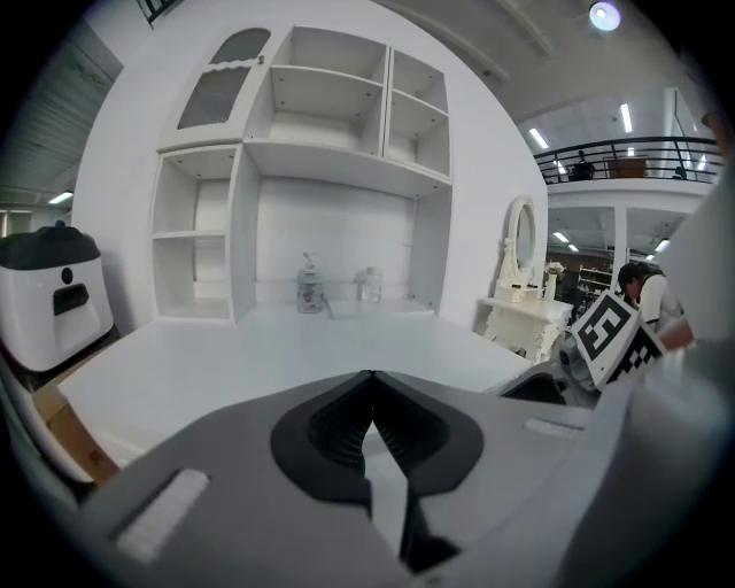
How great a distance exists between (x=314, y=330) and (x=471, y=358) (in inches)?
15.55

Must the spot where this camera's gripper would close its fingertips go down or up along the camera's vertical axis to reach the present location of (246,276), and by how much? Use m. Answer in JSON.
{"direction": "up", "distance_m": 0.100}

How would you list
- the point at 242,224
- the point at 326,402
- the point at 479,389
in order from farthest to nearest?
the point at 242,224 → the point at 479,389 → the point at 326,402

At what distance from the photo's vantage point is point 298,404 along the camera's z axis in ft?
0.200

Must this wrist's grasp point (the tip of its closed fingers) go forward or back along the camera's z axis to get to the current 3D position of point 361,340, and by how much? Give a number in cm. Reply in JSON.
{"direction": "forward", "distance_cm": 30.4}

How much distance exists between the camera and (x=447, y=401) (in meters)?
0.061

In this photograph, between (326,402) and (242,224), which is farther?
(242,224)

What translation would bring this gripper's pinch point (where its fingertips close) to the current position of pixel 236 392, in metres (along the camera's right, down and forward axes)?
(-0.205, 0.097, 0.086)

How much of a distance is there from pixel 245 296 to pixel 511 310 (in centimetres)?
131.5

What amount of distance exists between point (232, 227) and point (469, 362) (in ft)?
2.159

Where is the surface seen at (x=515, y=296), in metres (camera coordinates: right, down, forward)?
(0.959, 0.043, 0.941)

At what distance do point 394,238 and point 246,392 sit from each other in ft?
2.465

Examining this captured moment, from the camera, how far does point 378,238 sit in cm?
74.6

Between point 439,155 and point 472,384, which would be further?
point 439,155

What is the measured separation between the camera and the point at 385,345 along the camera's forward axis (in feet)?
1.311

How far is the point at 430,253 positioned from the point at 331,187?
48.5cm

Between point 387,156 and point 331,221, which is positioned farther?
point 331,221

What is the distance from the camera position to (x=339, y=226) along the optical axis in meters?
0.680

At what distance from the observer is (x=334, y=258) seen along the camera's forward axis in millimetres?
704

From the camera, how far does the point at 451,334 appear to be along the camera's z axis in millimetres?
472

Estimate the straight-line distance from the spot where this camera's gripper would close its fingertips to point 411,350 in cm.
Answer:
29.5

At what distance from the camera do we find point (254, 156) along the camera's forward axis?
1.273 ft

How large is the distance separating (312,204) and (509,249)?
1254 mm

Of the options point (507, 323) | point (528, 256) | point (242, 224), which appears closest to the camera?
point (242, 224)

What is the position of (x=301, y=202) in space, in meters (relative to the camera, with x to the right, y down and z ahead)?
(-0.265, -0.344, 0.611)

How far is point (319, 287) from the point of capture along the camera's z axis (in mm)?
562

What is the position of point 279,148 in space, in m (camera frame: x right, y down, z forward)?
(-0.247, -0.393, 0.367)
